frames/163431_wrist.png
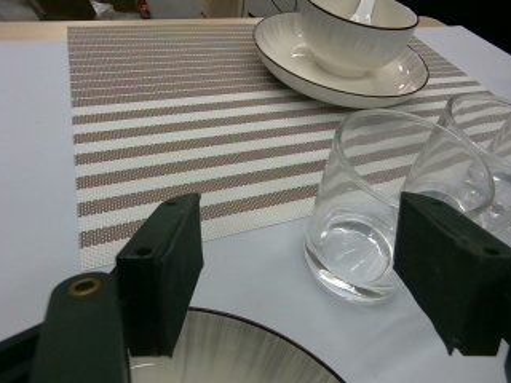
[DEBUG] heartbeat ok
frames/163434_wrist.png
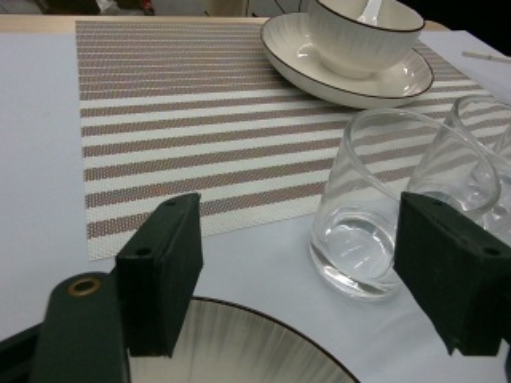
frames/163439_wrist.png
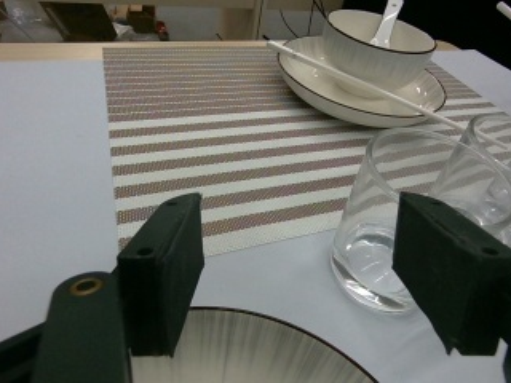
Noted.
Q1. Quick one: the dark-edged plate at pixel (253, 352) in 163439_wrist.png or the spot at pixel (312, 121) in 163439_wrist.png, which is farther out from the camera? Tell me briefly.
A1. The spot at pixel (312, 121) in 163439_wrist.png, by depth.

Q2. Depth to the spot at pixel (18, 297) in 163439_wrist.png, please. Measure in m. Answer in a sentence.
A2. Its depth is about 0.181 metres.

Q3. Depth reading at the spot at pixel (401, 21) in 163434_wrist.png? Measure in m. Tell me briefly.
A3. Depth: 0.349 metres.

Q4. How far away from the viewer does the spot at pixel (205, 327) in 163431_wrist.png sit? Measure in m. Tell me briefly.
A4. Looks like 0.138 metres.

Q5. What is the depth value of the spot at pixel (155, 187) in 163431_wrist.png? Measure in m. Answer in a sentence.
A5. The camera is 0.233 metres from the spot at pixel (155, 187) in 163431_wrist.png.

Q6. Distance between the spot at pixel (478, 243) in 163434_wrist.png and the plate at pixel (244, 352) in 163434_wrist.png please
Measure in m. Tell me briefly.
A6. Straight line: 0.102 metres.

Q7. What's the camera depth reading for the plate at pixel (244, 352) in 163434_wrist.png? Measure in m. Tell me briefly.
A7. Close to 0.141 metres.

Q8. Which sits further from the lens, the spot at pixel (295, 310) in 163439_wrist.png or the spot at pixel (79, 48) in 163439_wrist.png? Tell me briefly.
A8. The spot at pixel (79, 48) in 163439_wrist.png, by depth.

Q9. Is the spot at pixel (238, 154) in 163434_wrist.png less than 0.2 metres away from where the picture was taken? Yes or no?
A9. No.

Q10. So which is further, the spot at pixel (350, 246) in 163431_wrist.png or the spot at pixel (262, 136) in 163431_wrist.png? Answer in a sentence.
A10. The more distant is the spot at pixel (262, 136) in 163431_wrist.png.

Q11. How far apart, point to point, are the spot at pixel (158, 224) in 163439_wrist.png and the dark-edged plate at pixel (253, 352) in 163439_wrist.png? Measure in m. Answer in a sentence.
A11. It comes to 0.089 metres.

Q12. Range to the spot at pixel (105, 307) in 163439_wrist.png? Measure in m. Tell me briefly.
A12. Depth: 0.062 metres.

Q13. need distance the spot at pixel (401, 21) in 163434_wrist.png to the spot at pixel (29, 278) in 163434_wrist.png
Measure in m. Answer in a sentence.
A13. That's roughly 0.384 metres.

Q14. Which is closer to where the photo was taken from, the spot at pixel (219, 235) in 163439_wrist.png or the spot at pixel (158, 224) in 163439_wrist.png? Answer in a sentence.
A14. Pretty sure it's the spot at pixel (158, 224) in 163439_wrist.png.

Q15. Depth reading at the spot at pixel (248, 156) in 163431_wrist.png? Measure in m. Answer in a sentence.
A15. Its depth is about 0.266 metres.

